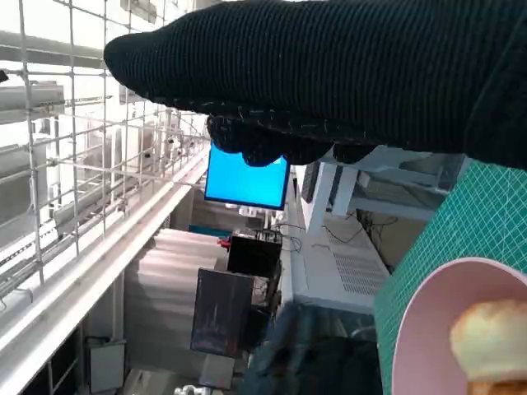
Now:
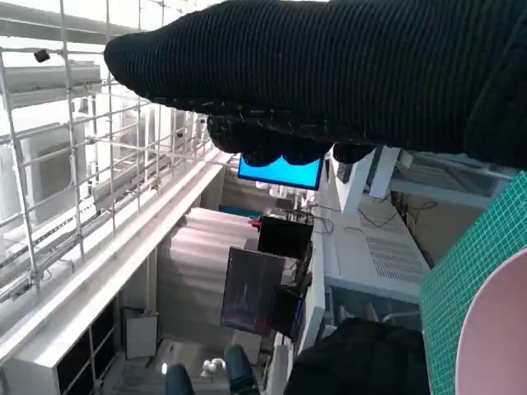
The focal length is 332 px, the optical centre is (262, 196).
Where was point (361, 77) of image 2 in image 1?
on the gripper
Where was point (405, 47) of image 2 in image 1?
on the gripper
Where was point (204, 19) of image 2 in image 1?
on the gripper
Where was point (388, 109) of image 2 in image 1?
on the gripper
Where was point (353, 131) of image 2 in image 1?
on the gripper
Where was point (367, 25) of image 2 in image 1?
on the gripper
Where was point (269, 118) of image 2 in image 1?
on the gripper
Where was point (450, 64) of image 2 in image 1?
on the gripper
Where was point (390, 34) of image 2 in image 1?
on the gripper
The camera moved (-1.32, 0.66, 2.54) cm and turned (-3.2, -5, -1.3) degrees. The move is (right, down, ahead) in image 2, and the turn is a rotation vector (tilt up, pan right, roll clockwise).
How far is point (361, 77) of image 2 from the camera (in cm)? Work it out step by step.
Same point in image 1: it moves with the camera, so can't triangulate
Depth ≈ 6.1 cm
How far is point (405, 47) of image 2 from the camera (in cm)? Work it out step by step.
Same point in image 1: it moves with the camera, so can't triangulate
Depth ≈ 5.7 cm
